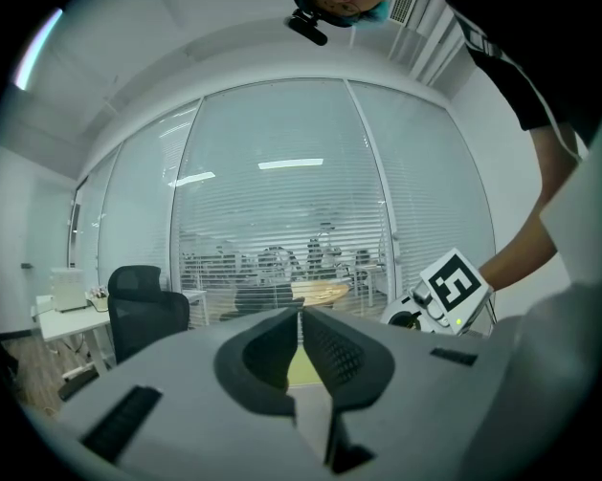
Prompt: Find the distance between the spot at pixel (399, 208) and the camera.
Response: 60 centimetres.

Prompt: Find the distance between the spot at pixel (178, 181) and the camera.
Response: 63 centimetres.

Prompt: Checking: how far is the spot at pixel (323, 120) from my camera right now?
Response: 66 centimetres.

Prompt: The spot at pixel (284, 206) — depth?
Response: 61 centimetres.

